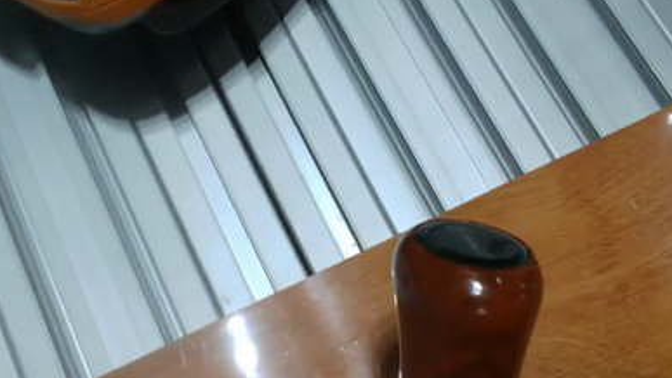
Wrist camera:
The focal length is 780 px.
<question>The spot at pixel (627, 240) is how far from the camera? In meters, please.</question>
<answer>It's about 0.381 m away.</answer>
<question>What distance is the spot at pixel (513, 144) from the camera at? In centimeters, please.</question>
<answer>Approximately 39.9 cm.</answer>
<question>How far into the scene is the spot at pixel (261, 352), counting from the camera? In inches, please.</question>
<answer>13.9 in, roughly.</answer>
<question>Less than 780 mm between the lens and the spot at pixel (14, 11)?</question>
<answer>yes</answer>
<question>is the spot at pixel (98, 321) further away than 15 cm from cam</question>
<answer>yes</answer>
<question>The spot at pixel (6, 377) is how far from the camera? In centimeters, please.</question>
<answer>The spot at pixel (6, 377) sits about 34.9 cm away.</answer>
